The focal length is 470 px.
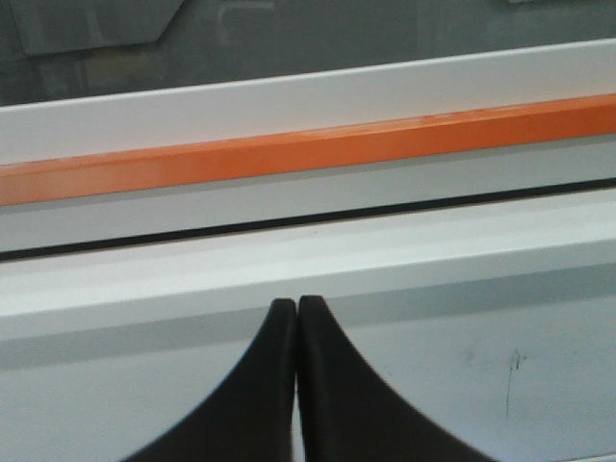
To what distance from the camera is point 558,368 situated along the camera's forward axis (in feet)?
1.141

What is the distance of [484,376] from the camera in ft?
1.135

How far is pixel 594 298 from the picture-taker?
32.9 cm

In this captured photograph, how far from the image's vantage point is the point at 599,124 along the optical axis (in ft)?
1.036

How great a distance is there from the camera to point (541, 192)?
14.02 inches

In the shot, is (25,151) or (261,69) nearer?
(25,151)

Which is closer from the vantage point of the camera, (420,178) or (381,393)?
(381,393)

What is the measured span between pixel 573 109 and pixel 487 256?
11.4 cm

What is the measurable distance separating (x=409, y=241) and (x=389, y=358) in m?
0.087

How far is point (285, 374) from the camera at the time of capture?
8.1 cm

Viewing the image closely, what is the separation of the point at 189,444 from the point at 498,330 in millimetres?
318

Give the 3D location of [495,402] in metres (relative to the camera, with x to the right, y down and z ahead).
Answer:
(0.148, 0.144, 0.355)

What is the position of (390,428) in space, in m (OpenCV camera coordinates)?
(0.013, 0.030, 0.064)

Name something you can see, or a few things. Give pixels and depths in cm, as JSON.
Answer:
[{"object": "white ledge", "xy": [290, 270], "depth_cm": 30.2}]

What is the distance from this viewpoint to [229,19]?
958mm

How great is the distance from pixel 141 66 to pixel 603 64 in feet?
2.848

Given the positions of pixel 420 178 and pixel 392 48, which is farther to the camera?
pixel 392 48

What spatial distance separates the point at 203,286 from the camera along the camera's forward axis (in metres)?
0.297
